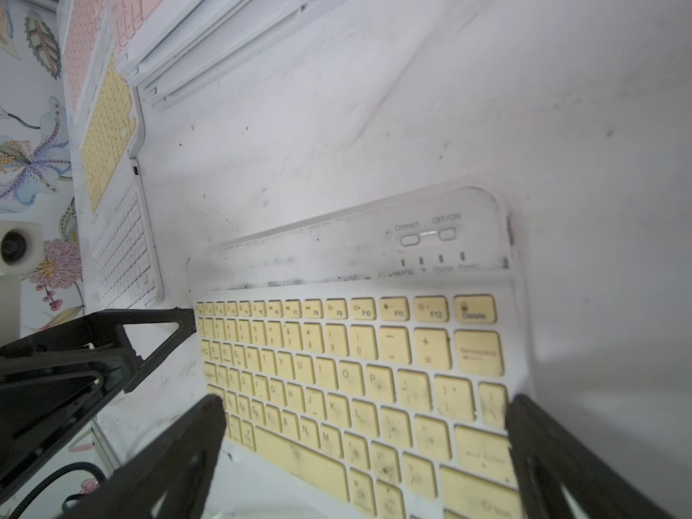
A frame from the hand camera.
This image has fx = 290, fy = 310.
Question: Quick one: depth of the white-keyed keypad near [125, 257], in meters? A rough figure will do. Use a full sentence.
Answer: Seen from the camera, the white-keyed keypad near [125, 257] lies at a depth of 0.37 meters.

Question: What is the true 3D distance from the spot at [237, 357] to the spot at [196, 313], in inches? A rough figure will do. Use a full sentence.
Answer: Taking depth into account, the spot at [237, 357] and the spot at [196, 313] are 3 inches apart.

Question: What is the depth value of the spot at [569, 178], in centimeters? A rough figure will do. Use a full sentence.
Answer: Looking through the camera, the spot at [569, 178] is about 8 centimeters away.

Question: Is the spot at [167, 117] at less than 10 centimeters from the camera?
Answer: nope

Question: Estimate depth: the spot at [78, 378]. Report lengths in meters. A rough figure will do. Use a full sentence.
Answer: The spot at [78, 378] is at a depth of 0.15 meters.

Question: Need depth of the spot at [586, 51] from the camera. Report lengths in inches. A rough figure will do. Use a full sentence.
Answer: The spot at [586, 51] sits 3 inches from the camera.

